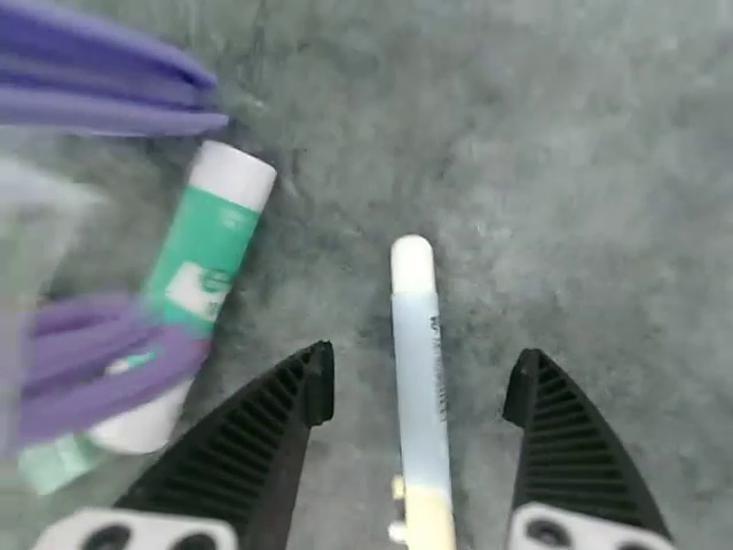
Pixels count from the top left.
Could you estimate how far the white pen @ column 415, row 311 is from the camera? 137 mm
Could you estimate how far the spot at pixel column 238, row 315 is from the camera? 153 mm
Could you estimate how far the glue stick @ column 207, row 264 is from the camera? 139 mm
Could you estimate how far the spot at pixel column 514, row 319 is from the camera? 147 mm
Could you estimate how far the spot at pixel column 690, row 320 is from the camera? 143 mm
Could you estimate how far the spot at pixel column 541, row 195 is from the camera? 150 mm
